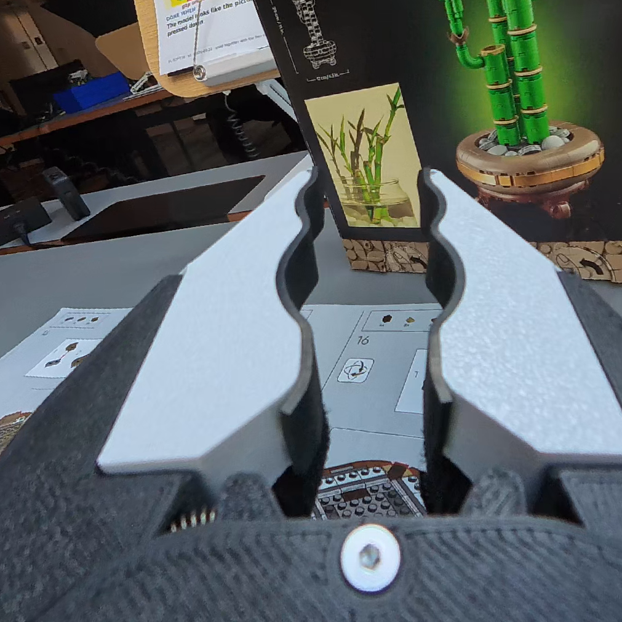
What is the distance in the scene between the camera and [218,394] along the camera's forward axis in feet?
0.255

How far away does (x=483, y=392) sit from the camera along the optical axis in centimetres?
7.2

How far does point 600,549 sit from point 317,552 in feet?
0.095

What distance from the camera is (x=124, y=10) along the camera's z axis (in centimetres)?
187.9

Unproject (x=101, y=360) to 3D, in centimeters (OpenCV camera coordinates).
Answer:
(-3.2, 0.6, 8.5)

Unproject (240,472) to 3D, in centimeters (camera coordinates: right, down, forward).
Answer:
(-0.8, 2.0, 7.3)

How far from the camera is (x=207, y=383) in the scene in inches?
3.12

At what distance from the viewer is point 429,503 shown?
0.192m

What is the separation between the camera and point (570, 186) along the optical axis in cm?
21.3

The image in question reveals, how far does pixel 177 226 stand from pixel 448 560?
1.766ft

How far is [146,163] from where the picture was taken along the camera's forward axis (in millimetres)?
2634

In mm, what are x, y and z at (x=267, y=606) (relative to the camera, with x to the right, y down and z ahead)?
(-3, 27, 54)

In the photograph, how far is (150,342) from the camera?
86 mm

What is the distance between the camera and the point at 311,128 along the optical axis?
0.917 ft
